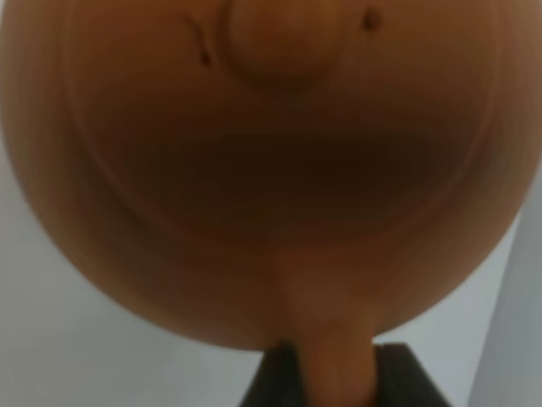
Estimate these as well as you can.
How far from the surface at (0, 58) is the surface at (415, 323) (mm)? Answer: 244
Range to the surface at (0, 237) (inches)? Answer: 7.7
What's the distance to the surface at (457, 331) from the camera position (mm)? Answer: 397
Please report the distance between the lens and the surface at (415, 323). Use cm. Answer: 36.5
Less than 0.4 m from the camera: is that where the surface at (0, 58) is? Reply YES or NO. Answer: YES.
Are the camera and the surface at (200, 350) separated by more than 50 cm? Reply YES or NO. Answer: NO.
